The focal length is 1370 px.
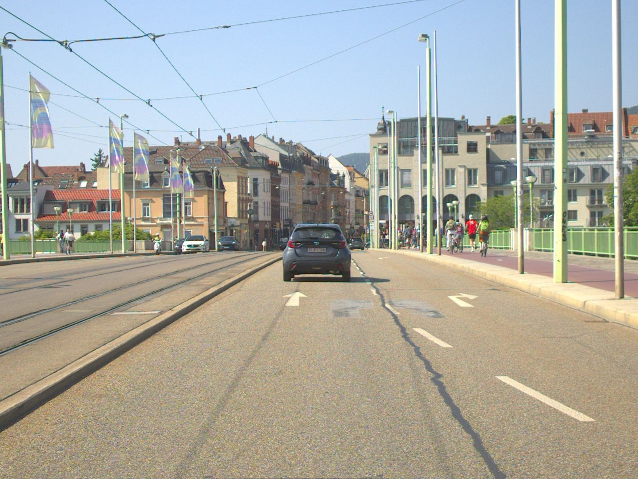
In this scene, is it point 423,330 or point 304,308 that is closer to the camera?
point 423,330

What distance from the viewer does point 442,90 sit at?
67.0m

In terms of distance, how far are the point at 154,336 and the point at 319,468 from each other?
29.4ft

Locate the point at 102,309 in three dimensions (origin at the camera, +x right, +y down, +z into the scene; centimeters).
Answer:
(-356, 114, 2239)

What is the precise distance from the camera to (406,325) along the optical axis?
2010 centimetres

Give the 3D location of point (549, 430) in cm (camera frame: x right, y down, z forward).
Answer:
(170, 139, 1011)

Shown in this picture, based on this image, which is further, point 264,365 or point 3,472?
point 264,365

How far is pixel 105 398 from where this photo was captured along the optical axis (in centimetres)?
1156

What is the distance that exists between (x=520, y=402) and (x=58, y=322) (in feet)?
31.7

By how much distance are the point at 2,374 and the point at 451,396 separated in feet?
14.0

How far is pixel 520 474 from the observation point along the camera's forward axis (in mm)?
8367

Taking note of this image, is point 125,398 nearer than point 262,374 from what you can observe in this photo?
Yes

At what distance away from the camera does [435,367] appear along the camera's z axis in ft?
47.5

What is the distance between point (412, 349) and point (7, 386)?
598 centimetres

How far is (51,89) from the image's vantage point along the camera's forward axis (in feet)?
242

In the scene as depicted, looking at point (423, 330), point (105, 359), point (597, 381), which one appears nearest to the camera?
point (597, 381)

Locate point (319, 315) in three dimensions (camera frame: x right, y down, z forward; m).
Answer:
(0.00, 1.21, 21.98)

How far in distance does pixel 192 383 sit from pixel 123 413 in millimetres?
1926

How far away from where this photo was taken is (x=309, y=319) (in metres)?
21.0

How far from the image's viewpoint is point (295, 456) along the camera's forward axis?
8953 millimetres

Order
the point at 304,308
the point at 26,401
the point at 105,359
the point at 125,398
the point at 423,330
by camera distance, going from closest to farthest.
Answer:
the point at 26,401 < the point at 125,398 < the point at 105,359 < the point at 423,330 < the point at 304,308

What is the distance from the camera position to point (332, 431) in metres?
9.93

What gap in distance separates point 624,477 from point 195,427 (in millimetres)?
3299
